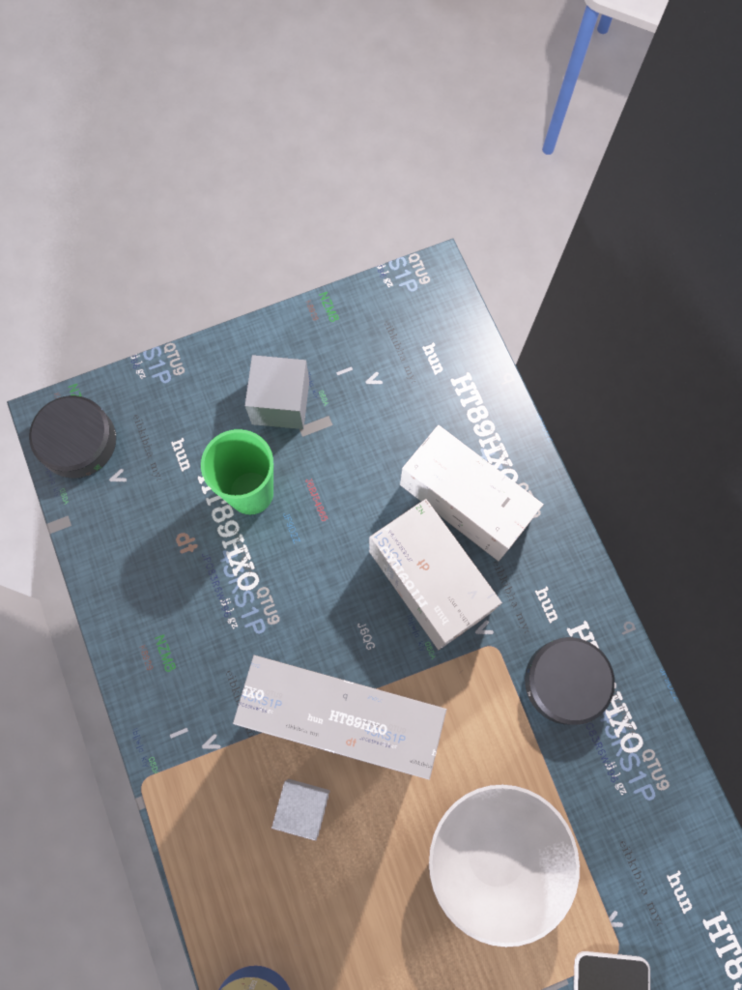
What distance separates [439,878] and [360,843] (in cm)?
8.5

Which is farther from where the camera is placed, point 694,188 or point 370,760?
point 694,188

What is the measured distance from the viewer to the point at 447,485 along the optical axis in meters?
0.87

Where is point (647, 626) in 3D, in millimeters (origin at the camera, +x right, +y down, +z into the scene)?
(461, 220, 1442)

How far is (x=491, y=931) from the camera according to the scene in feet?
2.61

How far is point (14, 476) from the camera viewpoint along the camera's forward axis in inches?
72.73

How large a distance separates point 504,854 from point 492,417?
45.2cm

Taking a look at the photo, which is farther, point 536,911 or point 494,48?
point 494,48

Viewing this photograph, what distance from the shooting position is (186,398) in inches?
37.99

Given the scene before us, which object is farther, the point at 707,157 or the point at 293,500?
the point at 293,500

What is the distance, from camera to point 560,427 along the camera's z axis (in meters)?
1.48

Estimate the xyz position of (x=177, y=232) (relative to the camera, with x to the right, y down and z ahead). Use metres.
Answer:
(-0.448, -0.606, 2.000)

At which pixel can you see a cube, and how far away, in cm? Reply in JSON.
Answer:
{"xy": [300, 809], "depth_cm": 81.3}

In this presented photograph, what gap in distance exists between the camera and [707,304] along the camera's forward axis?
0.91m

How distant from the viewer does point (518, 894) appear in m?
0.83

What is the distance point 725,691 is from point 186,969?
1.10 meters

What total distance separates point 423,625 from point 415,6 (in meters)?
1.87

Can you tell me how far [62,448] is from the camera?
2.994ft
